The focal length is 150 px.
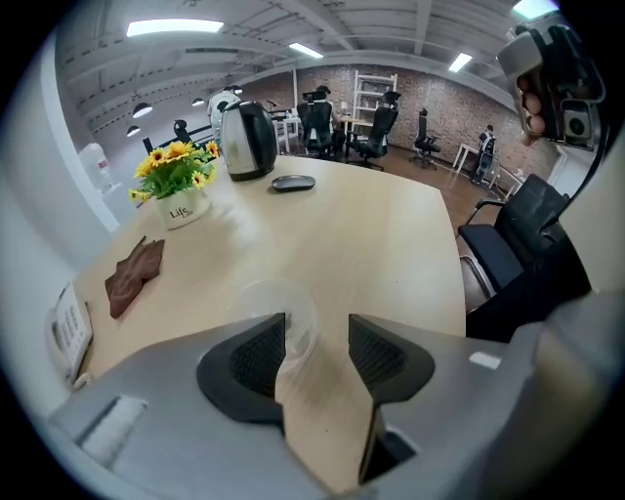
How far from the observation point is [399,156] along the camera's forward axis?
10.424ft

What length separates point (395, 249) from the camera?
0.711 feet

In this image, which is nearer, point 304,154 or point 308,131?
point 308,131

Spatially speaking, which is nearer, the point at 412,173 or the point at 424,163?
the point at 412,173

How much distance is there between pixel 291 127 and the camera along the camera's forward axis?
3475 mm

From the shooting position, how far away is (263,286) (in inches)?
7.12

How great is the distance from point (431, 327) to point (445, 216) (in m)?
0.281

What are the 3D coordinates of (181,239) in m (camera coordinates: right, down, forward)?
(-0.272, -0.015, 0.241)

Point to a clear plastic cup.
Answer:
(292, 303)

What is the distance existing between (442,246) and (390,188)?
0.666 feet

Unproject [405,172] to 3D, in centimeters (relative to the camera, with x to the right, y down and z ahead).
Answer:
(178.3, -146.4, 243.7)

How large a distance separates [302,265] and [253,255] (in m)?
0.078

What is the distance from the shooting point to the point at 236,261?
20.7cm

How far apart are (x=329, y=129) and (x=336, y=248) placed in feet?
7.916

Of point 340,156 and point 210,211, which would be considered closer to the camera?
point 210,211

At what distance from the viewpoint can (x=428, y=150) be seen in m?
2.736

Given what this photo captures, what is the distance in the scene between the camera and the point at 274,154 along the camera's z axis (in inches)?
14.45

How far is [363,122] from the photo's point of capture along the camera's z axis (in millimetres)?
3242
